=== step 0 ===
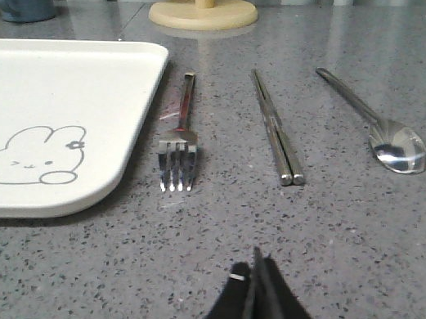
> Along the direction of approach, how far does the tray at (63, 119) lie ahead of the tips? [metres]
0.195
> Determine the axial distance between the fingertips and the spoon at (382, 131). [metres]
0.183
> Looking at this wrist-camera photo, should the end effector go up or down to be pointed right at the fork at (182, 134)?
up
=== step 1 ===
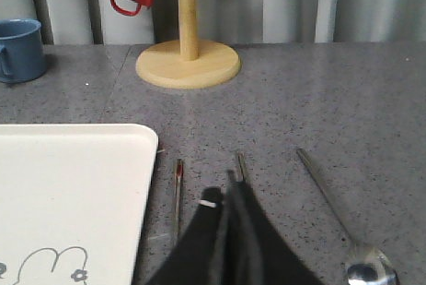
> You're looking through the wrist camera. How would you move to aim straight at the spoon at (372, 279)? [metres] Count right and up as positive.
[0.106, -0.169]
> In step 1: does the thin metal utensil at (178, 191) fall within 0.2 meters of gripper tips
no
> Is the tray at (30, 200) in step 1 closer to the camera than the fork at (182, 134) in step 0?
no
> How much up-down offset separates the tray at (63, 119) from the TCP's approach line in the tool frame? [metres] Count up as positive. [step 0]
0.010
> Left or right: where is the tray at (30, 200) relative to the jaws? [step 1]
left
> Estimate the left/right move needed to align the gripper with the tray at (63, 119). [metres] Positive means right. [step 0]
-0.140
